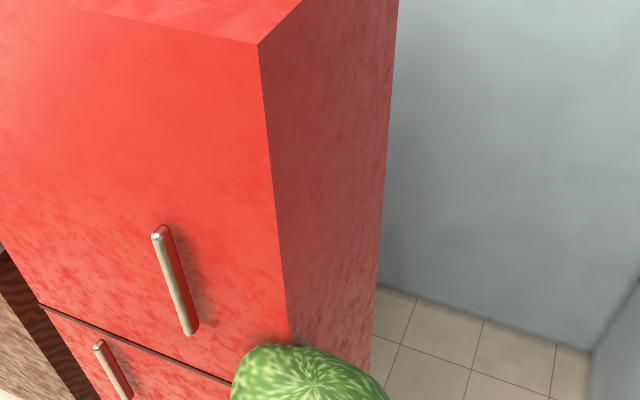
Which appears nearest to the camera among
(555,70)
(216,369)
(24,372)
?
(216,369)

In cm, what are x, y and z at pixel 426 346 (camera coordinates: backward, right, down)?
(-255.1, 49.0, 67.4)

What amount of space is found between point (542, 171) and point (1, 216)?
1681 millimetres

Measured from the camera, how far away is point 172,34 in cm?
69.6

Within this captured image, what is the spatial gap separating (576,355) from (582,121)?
1232mm

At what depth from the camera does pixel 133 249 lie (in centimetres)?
111.8

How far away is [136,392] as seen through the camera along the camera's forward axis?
5.715 ft

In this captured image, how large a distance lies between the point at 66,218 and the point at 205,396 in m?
0.65

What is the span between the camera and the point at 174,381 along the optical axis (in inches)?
60.38

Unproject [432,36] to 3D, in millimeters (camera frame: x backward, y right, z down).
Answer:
(-1804, 366, -532)

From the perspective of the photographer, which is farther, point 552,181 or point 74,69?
point 552,181

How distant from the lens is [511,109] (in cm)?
186.1

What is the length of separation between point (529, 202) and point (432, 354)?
865 millimetres

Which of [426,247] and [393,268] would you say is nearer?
[426,247]

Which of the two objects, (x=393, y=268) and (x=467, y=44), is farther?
(x=393, y=268)

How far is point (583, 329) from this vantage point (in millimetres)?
2414

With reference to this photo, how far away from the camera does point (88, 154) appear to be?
0.95 meters

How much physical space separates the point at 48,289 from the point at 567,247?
71.39 inches

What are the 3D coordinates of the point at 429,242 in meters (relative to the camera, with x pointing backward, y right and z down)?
(-2.446, 0.483, 0.188)

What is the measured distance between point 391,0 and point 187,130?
0.56 metres

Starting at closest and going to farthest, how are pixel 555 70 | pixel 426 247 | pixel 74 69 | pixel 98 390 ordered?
pixel 74 69 < pixel 555 70 < pixel 98 390 < pixel 426 247

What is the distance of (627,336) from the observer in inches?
80.20

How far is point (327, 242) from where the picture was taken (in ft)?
3.83
